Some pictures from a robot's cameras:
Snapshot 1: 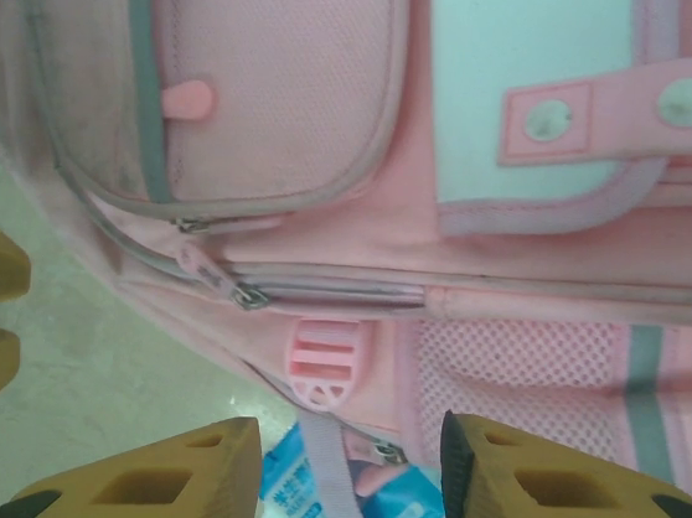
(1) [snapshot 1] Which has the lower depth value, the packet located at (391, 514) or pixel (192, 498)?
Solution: Pixel (192, 498) is closer.
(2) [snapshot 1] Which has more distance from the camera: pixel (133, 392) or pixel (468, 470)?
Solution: Pixel (133, 392) is more distant.
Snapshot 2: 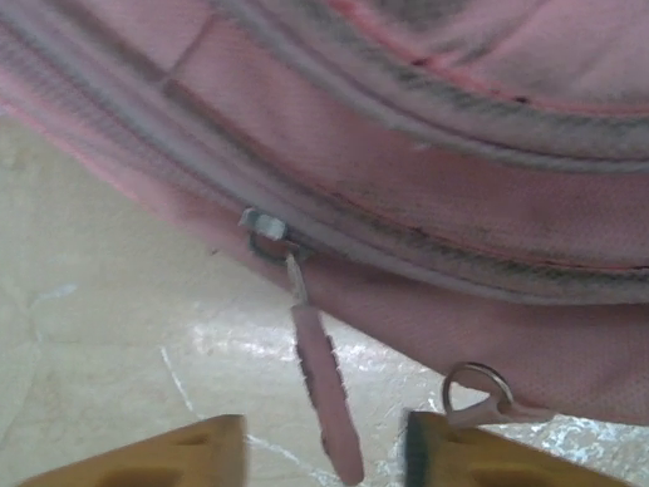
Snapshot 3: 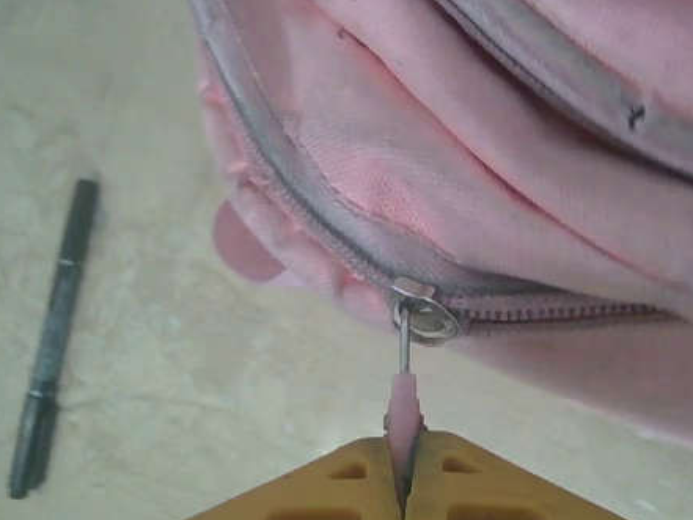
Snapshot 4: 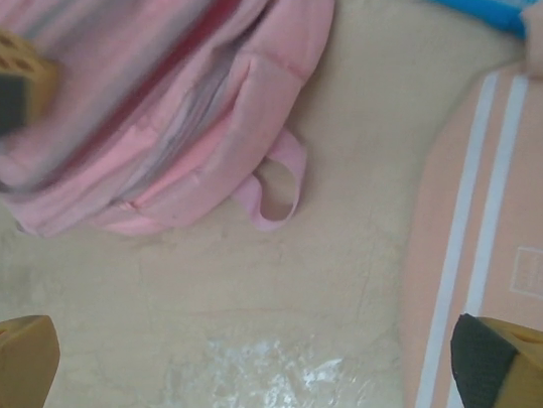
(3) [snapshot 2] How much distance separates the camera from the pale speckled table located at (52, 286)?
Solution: I'd estimate 156 millimetres.
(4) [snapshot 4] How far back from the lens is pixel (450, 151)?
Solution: 219 millimetres or so.
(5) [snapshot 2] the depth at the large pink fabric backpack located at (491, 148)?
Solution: It's about 110 millimetres away.
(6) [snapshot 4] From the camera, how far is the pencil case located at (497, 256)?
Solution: The camera is 205 millimetres from the pencil case located at (497, 256).
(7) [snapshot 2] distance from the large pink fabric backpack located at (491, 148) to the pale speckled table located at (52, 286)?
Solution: Somewhere around 137 millimetres.
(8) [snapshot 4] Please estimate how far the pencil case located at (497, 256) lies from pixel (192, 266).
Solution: Approximately 202 millimetres.
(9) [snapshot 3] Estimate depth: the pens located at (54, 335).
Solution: It's roughly 275 millimetres from the lens.
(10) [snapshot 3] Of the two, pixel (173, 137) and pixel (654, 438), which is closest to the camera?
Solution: Pixel (654, 438) is nearer.
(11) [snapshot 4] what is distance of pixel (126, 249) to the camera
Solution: Pixel (126, 249) sits about 334 millimetres away.
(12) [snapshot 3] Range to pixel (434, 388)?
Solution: 182 millimetres or so.
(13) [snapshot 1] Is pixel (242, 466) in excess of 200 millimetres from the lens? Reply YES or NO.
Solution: NO
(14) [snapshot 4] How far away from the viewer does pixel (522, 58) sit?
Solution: Looks like 222 millimetres.
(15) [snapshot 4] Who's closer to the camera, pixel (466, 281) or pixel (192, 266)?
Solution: The closer one is pixel (466, 281).
